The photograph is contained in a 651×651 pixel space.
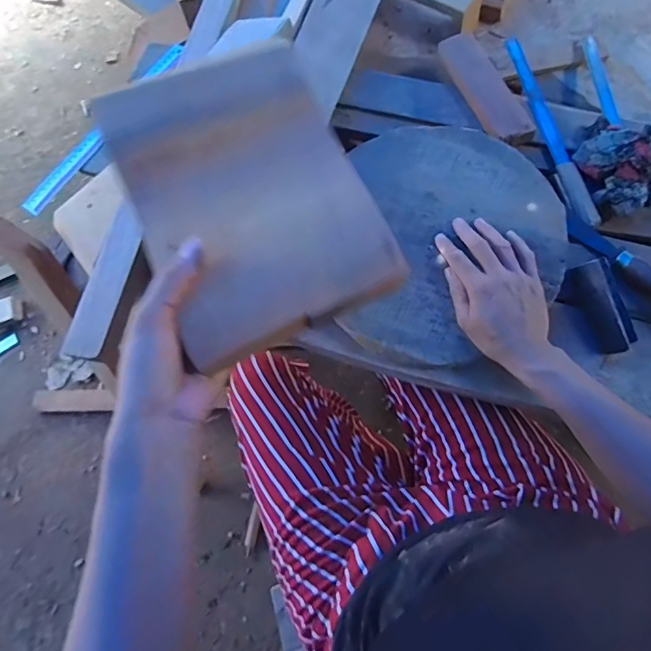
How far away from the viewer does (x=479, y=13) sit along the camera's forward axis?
2.198 feet

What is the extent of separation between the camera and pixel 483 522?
0.454 m

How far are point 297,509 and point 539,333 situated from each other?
13.01 inches

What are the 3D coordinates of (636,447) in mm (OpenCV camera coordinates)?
(269, 103, 404)

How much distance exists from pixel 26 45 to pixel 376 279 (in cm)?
199.8

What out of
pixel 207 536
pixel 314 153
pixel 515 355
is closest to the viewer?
pixel 314 153

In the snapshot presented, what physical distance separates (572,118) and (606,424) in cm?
41.0

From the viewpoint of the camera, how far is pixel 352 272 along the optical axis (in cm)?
34.7

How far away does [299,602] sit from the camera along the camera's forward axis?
55.6 cm

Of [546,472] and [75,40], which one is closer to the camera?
[546,472]

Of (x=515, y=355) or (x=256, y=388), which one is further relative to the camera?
(x=256, y=388)

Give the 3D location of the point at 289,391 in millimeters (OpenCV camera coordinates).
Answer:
(-42, 82, 656)

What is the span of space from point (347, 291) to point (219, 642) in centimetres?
106.9

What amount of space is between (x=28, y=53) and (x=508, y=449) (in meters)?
2.034

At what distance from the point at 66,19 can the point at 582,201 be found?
1966 millimetres

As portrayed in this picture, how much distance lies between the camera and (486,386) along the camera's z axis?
508mm

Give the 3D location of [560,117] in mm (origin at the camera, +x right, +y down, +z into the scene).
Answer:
(318, -280, 593)

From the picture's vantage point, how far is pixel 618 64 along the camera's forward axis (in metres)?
0.633

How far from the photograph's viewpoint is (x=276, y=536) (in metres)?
0.582

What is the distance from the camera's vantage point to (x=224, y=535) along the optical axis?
117.9cm

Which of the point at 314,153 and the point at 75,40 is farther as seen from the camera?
the point at 75,40

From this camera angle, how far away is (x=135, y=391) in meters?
0.317

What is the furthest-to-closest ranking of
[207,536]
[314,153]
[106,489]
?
[207,536]
[314,153]
[106,489]
